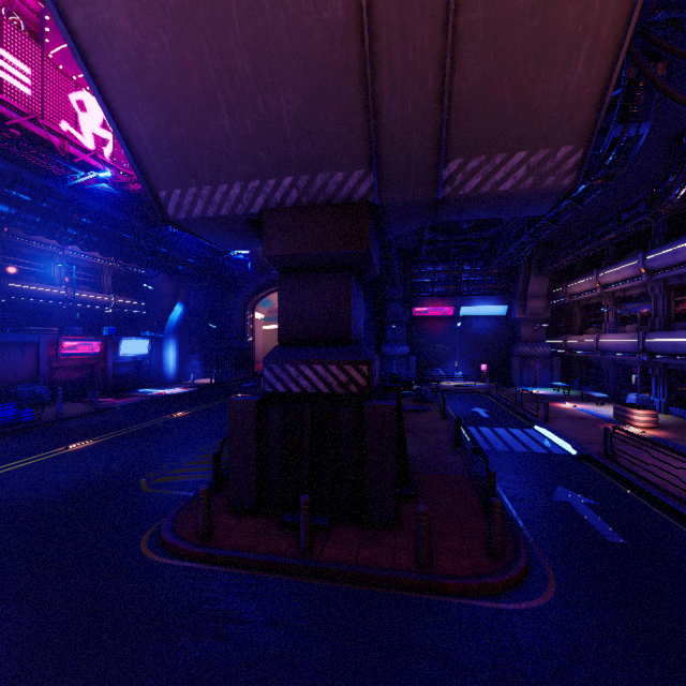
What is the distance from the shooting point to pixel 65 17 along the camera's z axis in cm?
648

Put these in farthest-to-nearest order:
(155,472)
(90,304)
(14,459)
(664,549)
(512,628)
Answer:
(90,304)
(14,459)
(155,472)
(664,549)
(512,628)

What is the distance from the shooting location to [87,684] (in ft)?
14.0

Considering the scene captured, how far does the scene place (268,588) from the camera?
593 cm

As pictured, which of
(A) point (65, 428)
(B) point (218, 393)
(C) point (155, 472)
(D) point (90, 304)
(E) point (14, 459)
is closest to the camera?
(C) point (155, 472)

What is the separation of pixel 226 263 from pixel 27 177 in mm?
18254

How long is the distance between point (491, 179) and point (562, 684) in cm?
848

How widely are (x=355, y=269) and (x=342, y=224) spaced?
46.4 inches

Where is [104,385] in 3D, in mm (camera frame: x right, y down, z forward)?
(-19882, 3530, 28594)

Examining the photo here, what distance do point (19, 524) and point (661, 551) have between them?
14112mm

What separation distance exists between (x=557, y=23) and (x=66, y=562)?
13102mm

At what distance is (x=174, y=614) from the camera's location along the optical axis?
17.6 feet

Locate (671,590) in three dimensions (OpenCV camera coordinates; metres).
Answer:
(5.66, 4.25, 5.91)

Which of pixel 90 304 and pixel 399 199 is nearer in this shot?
pixel 399 199

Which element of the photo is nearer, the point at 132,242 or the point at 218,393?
the point at 132,242

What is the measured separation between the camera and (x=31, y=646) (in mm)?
4801

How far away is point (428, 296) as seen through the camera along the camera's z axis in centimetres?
3666

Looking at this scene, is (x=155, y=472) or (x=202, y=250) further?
(x=202, y=250)

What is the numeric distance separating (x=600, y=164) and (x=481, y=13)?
9291mm

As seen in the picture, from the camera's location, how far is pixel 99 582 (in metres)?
6.09

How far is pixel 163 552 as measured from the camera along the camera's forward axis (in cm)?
696

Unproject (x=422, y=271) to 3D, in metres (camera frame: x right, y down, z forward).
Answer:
(8.01, -7.15, 34.41)

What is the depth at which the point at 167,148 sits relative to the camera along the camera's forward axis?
26.0 feet
